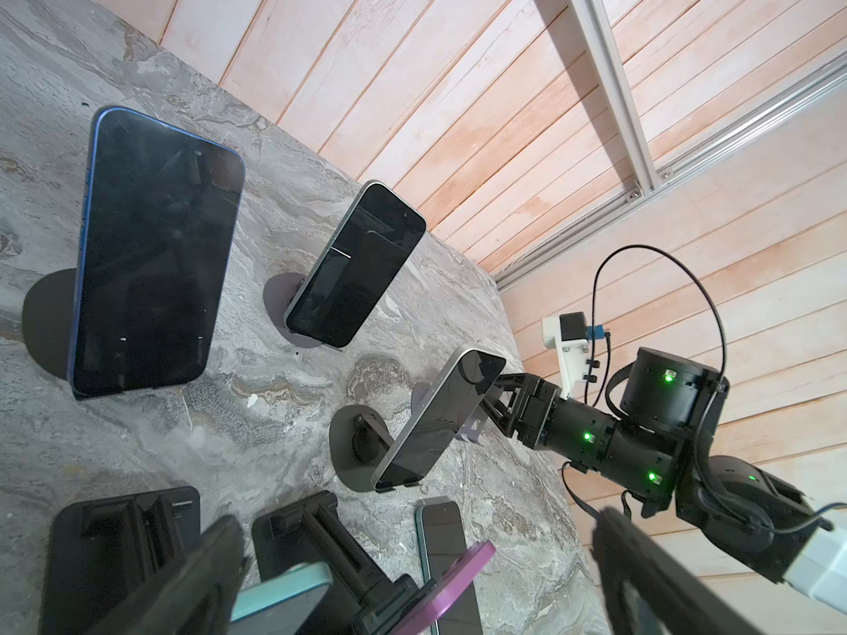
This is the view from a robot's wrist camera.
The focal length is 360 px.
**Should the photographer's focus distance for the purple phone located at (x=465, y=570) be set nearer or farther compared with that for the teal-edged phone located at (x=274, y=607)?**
farther

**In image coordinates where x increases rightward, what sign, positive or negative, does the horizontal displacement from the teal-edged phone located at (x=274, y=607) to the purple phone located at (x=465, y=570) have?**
positive

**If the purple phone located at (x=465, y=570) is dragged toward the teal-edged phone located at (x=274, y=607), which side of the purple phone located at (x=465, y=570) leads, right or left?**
left

